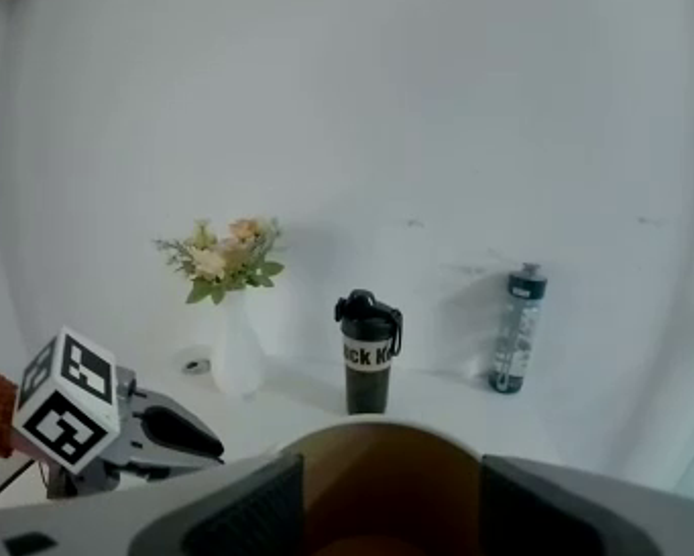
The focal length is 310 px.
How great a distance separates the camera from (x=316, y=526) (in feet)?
0.81

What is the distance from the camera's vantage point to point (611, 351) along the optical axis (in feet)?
1.72

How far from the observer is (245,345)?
1.808 ft

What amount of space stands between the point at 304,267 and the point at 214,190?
25.8cm

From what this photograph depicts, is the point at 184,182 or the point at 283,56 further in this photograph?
the point at 184,182

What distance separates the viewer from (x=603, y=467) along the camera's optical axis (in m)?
0.59

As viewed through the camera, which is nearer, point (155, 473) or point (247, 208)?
point (155, 473)

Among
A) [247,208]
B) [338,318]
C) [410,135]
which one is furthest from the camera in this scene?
[247,208]

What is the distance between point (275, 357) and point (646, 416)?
97.4 cm

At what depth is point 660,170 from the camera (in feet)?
1.39

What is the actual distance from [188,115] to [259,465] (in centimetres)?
74.7

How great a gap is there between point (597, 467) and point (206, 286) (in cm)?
105.9

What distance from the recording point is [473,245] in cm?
55.2

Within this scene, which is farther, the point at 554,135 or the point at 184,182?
the point at 184,182

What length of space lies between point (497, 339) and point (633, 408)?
0.46 m

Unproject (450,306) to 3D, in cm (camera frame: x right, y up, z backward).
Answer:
(20.7, -5.6, -58.8)

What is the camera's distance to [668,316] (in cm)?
47.5

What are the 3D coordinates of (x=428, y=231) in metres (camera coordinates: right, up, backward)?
(0.152, 0.090, -0.565)

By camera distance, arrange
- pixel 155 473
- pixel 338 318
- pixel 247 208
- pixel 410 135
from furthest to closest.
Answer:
pixel 247 208
pixel 410 135
pixel 338 318
pixel 155 473

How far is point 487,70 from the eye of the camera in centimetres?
47.4

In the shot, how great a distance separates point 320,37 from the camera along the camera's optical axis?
52.2cm

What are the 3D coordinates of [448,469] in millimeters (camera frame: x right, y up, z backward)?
(79, -154, -210)

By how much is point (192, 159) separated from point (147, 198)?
0.525 feet
